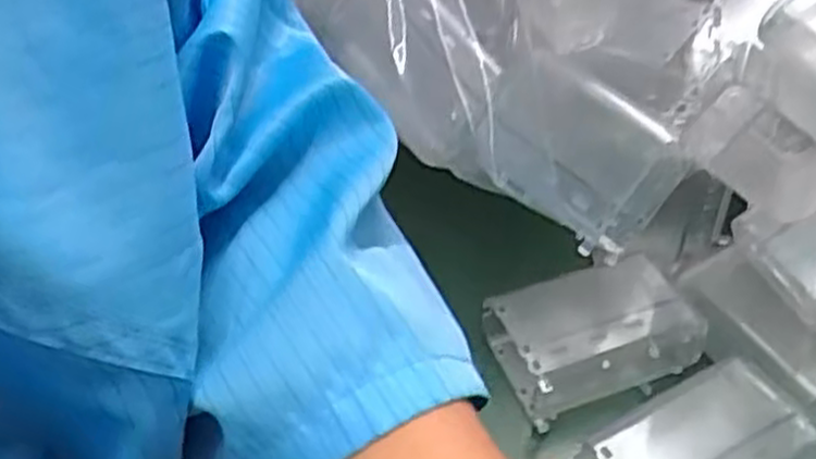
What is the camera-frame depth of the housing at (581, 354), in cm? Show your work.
Edge pixels: (503, 373), (680, 295)
Physical size across the line of sight ≈ 6.0 cm
Apparent size = √((680 − 503)² + (373 − 295)²) = 193 px
Focal length ≈ 870 px
Distance = focal length × physical size ÷ apparent size = 870 × 6.0 ÷ 193 = 27.0 cm
